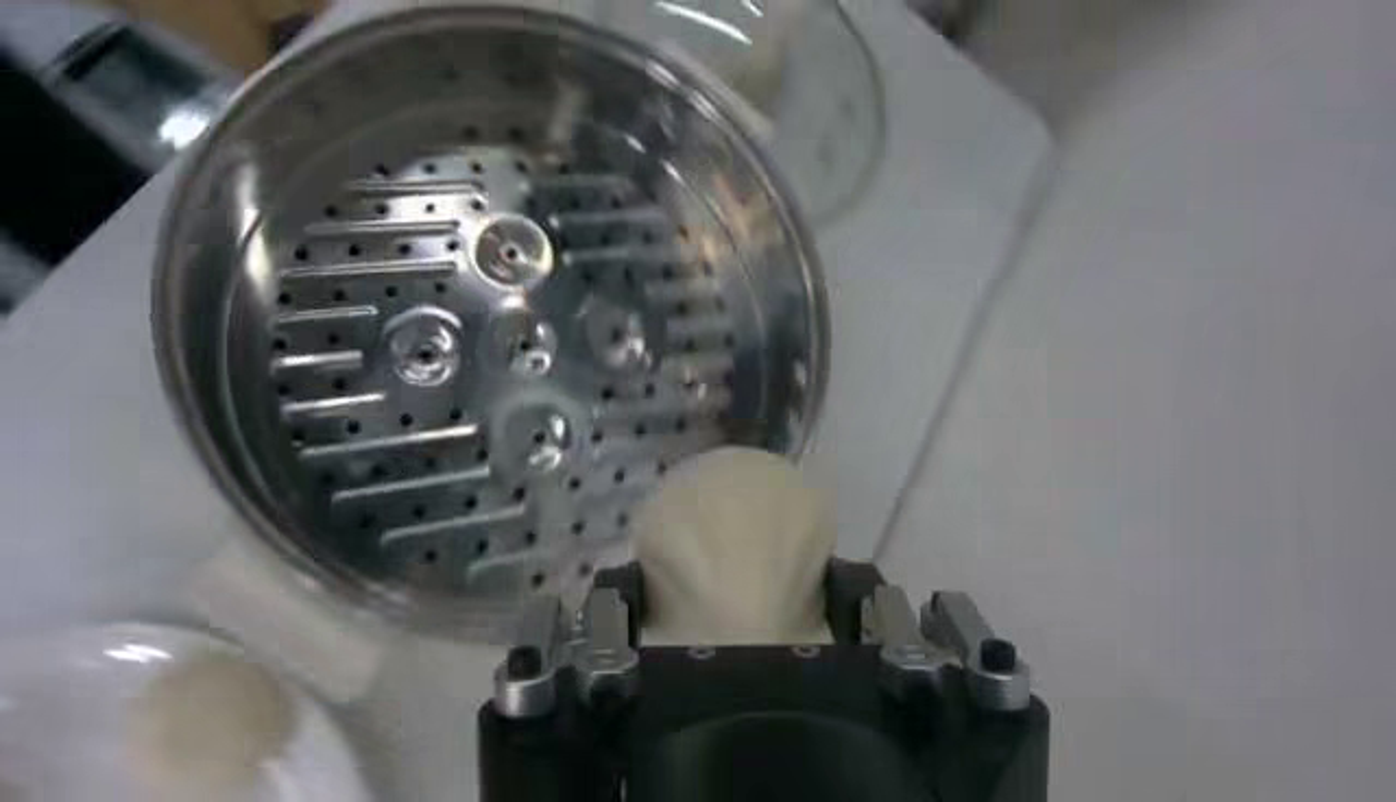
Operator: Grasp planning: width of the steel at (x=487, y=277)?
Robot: Around 29.3 centimetres across.
